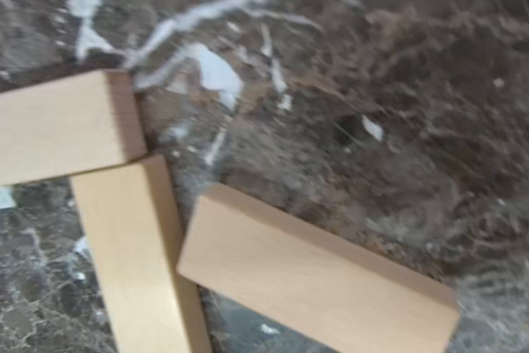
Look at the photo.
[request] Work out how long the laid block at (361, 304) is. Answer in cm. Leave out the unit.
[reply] 8.9
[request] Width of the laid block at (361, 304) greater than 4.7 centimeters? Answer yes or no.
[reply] No.
